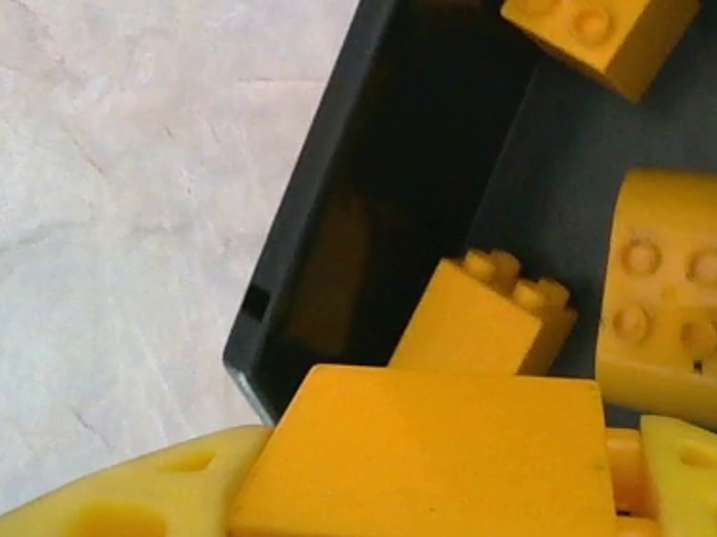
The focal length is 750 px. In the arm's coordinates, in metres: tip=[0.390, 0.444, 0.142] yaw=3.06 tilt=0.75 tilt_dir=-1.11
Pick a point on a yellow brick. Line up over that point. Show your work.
Yellow brick: pixel (403, 536)
Going straight down, the gripper lands at: (445, 467)
Error right in the picture ≈ 0.009 m (measured in the arm's xy plane; from this camera angle, the point appears left of the landing spot)
Error up in the picture ≈ 0.000 m
Picture right, in the arm's axes = (cos(yaw), sin(yaw)) = (cos(3.06), sin(3.06)) = (-0.997, 0.082)
Picture up, in the arm's axes = (-sin(yaw), cos(yaw)) = (-0.082, -0.997)
Move = error right · picture right + error up · picture up = 0.009 · (-0.997, 0.082) + 0.000 · (-0.082, -0.997) = (-0.009, 0.001) m
Target = tip + move = (0.390, 0.444) + (-0.009, 0.001) = (0.381, 0.445) m
Distance to move = √((-0.009)² + 0.001²) = 0.009 m
Lined up already (within 0.02 m)? 0.009 < 0.02, so yes
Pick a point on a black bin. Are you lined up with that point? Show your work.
Black bin: pixel (332, 202)
Going straight down, the gripper lands at: (445, 467)
Error right in the picture ≈ -0.050 m
Error up in the picture ≈ 0.043 m
Picture right, in the arm's axes = (cos(yaw), sin(yaw)) = (cos(3.06), sin(3.06)) = (-0.997, 0.082)
Picture up, in the arm's axes = (-sin(yaw), cos(yaw)) = (-0.082, -0.997)
Move = error right · picture right + error up · picture up = -0.050 · (-0.997, 0.082) + 0.043 · (-0.082, -0.997) = (0.046, -0.047) m
Target = tip + move = (0.390, 0.444) + (0.046, -0.047) = (0.436, 0.397) m
Distance to move = √(0.046² + (-0.047)²) = 0.066 m
Lined up (within 0.02 m)? 0.066 ≥ 0.02, so no
